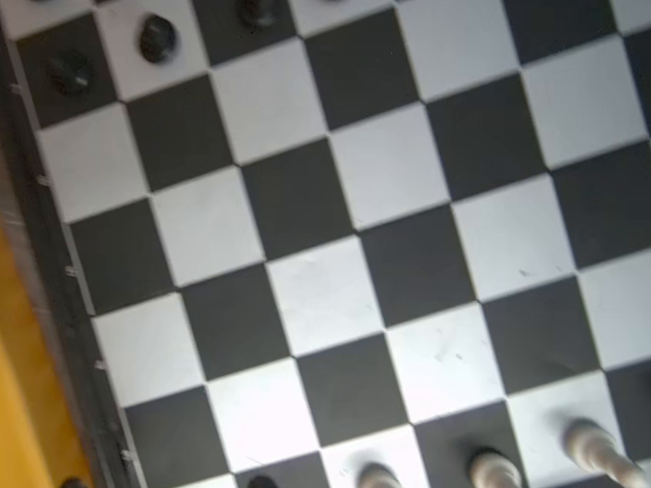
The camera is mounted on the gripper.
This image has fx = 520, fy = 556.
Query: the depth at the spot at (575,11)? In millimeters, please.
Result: 216 millimeters from the camera.
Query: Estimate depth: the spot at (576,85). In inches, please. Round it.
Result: The camera is 9 inches from the spot at (576,85).
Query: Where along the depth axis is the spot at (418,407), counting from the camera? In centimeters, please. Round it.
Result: Somewhere near 22 centimeters.
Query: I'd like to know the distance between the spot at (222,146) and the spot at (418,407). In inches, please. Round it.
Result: Roughly 5 inches in a straight line.
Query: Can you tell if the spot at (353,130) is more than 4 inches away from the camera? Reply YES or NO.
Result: YES
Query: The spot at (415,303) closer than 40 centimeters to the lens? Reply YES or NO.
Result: YES
